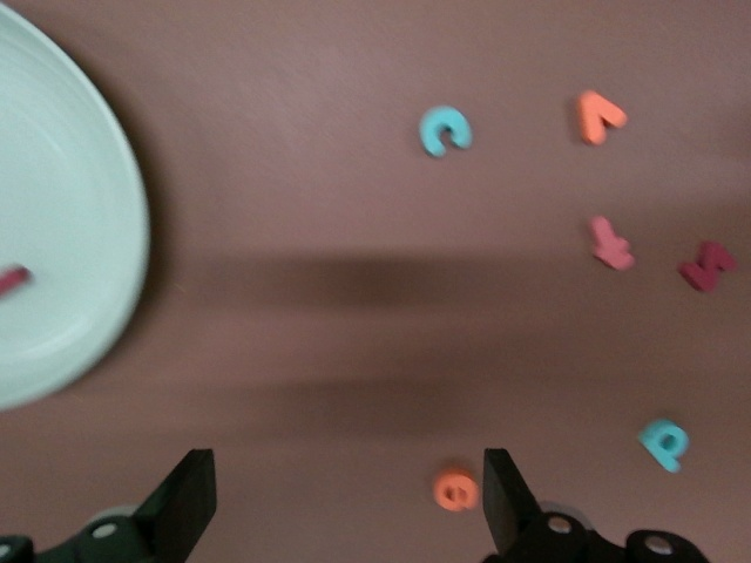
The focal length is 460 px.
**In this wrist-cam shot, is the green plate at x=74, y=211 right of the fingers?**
No

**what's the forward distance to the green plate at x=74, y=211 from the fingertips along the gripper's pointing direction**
Approx. 70 mm.

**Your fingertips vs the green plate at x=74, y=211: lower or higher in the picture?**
Lower.

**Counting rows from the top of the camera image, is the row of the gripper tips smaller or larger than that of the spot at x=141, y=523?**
Smaller.

